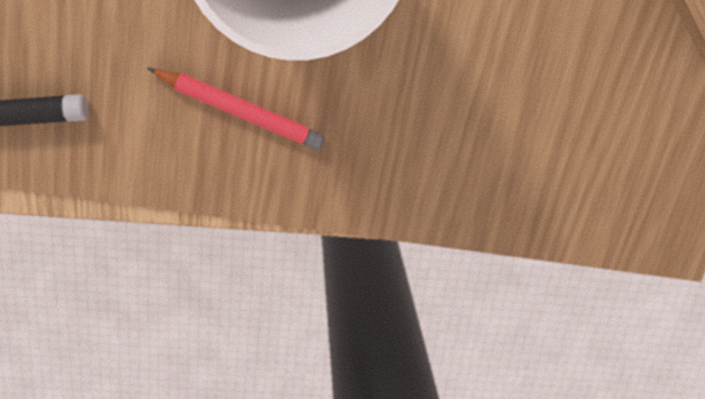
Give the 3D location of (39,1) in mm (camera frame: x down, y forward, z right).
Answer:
(-94, 361, -148)

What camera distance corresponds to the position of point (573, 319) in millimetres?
1476

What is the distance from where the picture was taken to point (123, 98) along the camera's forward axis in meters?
0.384

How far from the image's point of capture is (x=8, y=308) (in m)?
1.384

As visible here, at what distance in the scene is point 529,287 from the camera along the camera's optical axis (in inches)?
56.70

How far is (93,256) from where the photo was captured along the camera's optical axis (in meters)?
1.353

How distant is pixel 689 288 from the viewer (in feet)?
4.804

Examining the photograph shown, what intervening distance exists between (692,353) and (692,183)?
48.66 inches

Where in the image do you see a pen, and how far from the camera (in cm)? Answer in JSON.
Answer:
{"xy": [242, 109], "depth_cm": 38.1}

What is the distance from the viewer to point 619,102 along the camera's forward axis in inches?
15.89

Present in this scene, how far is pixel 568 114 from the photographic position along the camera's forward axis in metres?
0.404

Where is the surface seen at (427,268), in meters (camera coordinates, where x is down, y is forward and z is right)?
(0.124, 1.409, 0.134)
